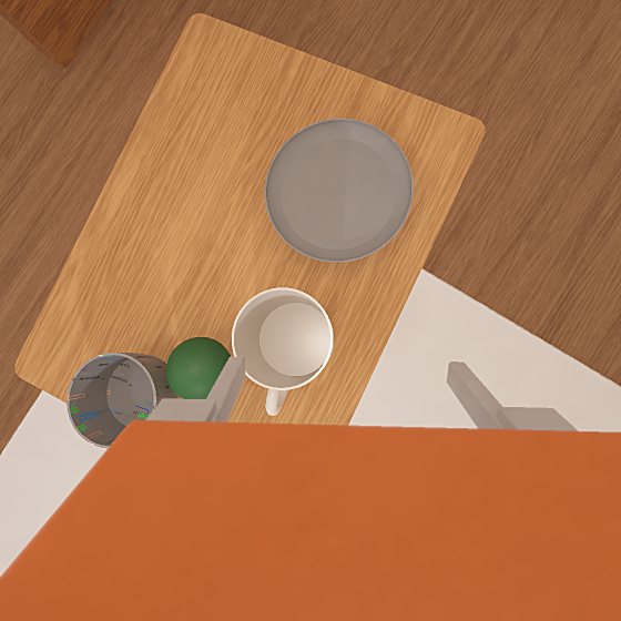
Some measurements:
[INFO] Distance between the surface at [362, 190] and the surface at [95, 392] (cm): 36.8 centimeters
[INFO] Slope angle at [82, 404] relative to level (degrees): 88 deg
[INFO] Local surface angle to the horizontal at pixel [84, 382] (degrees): 88 deg
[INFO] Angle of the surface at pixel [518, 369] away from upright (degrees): 90 deg
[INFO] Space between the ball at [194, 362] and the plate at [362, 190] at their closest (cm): 12.7 centimeters
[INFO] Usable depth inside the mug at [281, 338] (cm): 9.1 centimeters
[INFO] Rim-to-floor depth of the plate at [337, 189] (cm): 1.2 centimeters
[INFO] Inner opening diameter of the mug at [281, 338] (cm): 8.4 centimeters
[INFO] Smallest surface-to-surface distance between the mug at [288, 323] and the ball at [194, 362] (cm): 2.4 centimeters
